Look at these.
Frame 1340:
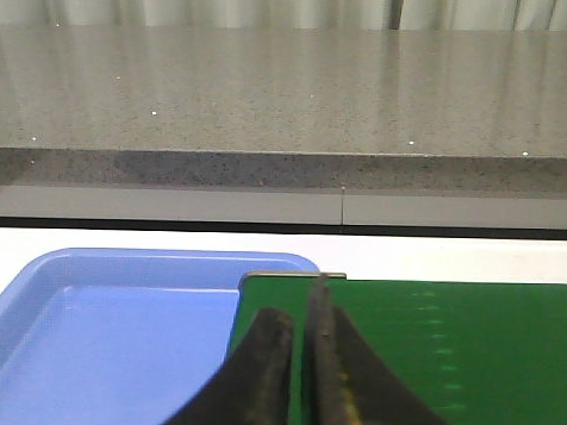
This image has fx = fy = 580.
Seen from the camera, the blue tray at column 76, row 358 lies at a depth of 461 millimetres.
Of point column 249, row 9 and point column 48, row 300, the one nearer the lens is point column 48, row 300.
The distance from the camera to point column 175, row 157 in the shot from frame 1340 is 599 millimetres.
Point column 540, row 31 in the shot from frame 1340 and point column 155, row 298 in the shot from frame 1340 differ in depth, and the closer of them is point column 155, row 298 in the shot from frame 1340.
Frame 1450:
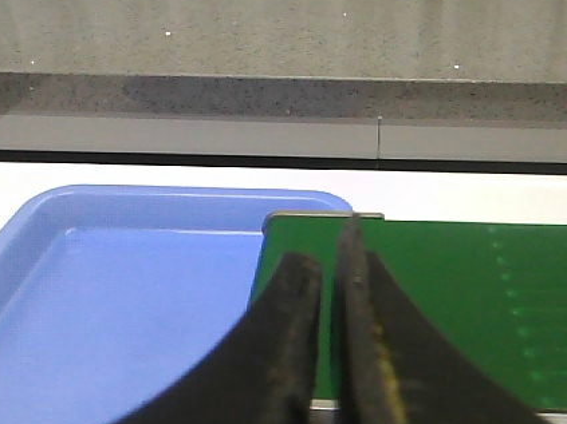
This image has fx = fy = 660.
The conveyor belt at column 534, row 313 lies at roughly 356 millimetres from the camera.
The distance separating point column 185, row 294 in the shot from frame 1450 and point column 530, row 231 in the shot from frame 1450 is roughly 241 millimetres.
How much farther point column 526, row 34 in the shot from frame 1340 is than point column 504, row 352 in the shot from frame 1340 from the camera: 697 millimetres.
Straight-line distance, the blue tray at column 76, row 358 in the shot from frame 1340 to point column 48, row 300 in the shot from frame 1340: 85 millimetres.
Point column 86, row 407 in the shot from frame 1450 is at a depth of 407 millimetres.
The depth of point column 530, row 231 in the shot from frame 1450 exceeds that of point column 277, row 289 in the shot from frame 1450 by 317 millimetres.
